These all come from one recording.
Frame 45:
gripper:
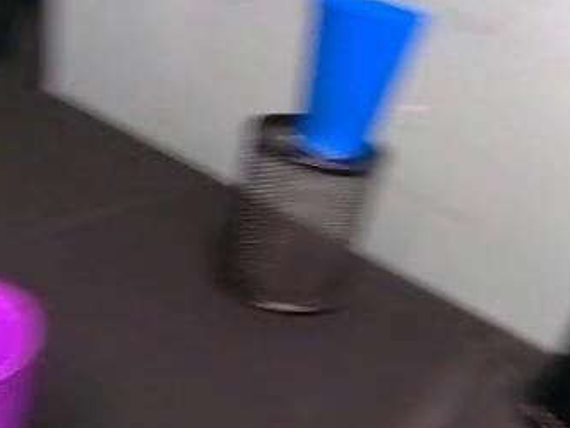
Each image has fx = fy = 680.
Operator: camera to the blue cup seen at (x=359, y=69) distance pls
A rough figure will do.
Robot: 15 in
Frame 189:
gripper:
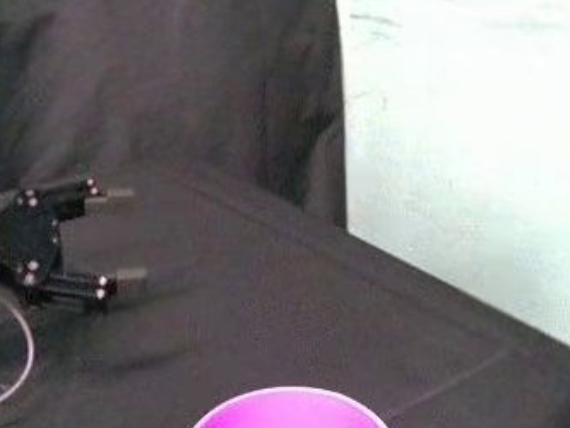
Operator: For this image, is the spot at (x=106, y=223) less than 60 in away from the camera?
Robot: yes
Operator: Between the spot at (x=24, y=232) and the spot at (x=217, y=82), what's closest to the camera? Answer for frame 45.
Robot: the spot at (x=24, y=232)
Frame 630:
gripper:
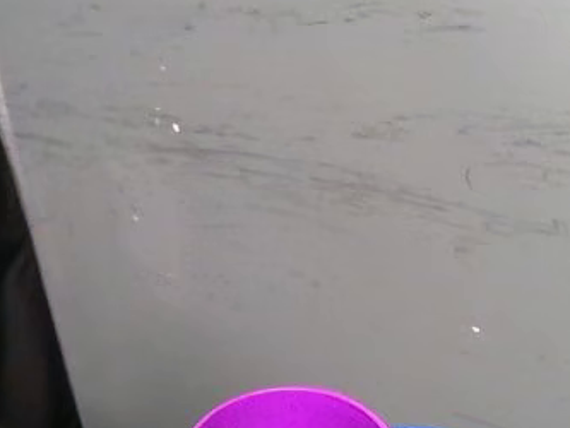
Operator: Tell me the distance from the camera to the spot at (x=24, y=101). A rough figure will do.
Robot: 32 in
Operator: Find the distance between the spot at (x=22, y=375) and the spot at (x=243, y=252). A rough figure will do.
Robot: 18 in
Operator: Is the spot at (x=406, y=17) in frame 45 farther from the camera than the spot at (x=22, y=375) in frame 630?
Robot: no
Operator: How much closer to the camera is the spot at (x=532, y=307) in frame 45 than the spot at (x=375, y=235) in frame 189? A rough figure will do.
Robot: 16 in
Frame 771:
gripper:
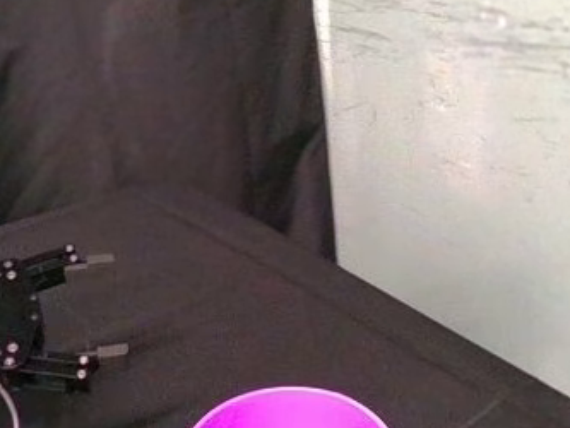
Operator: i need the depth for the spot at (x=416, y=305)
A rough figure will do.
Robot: 40 in
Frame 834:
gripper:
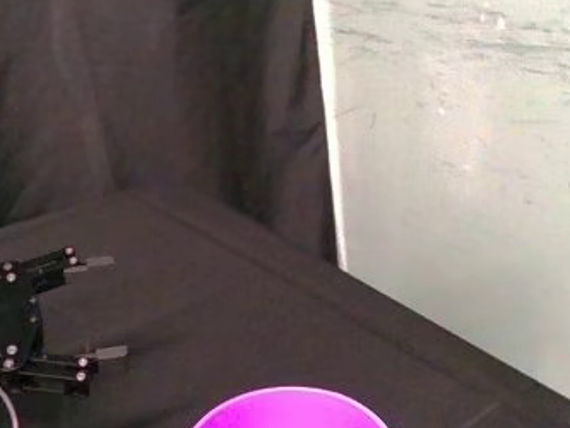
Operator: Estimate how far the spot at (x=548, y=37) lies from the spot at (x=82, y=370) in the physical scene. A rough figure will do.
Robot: 23 in
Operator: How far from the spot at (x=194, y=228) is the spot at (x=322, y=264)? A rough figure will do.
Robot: 7 in
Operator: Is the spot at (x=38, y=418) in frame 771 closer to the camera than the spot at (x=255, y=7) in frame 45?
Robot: yes
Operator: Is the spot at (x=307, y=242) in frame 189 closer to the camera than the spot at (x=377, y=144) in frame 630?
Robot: no
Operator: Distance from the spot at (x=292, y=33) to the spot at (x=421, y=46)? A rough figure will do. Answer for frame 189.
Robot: 7 in
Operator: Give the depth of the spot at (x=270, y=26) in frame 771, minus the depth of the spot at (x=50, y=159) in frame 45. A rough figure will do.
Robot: 16 in
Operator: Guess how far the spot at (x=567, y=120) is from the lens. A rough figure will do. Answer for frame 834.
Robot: 29 in
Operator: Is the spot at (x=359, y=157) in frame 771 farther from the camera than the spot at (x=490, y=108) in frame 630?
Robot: yes
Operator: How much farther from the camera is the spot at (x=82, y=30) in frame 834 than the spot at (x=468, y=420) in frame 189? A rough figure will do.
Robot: 15 in
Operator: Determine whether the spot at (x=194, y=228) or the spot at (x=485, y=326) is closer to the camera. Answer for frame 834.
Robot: the spot at (x=194, y=228)
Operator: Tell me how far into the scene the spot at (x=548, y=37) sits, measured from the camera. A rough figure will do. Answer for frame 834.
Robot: 28 in
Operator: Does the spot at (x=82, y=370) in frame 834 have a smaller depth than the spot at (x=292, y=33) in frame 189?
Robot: yes
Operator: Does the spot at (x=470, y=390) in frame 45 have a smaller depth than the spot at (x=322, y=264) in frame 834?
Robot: yes
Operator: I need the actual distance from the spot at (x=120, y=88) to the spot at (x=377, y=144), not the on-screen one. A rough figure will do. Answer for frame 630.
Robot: 12 in
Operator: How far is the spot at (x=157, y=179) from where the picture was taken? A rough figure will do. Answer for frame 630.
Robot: 29 in
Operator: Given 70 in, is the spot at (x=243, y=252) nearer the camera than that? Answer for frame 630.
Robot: yes
